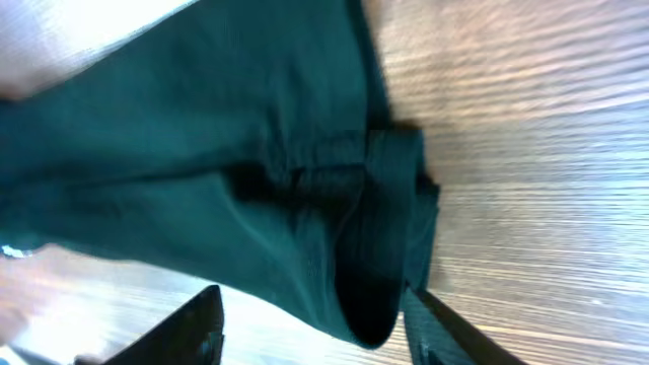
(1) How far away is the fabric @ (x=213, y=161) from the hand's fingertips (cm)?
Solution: About 11.5 centimeters.
